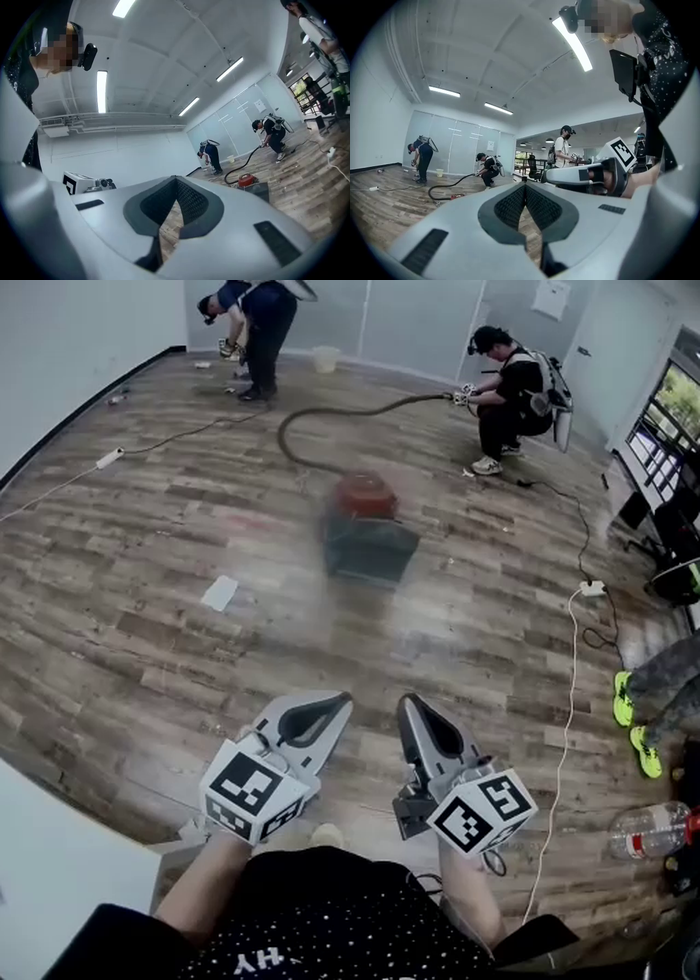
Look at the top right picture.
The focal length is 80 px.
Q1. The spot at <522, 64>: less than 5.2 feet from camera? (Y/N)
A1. N

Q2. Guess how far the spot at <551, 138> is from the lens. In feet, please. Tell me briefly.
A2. The depth is 17.9 feet.

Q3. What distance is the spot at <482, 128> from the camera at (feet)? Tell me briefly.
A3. I'd say 13.1 feet.

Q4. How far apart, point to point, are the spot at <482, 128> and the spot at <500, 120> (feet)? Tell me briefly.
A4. Estimated: 3.7 feet.

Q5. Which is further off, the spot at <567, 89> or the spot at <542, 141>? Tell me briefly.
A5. The more distant is the spot at <542, 141>.

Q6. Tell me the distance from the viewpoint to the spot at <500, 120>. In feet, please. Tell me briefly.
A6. About 15.2 feet from the camera.

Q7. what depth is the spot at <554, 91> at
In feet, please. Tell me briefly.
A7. Roughly 10.6 feet from the viewpoint.

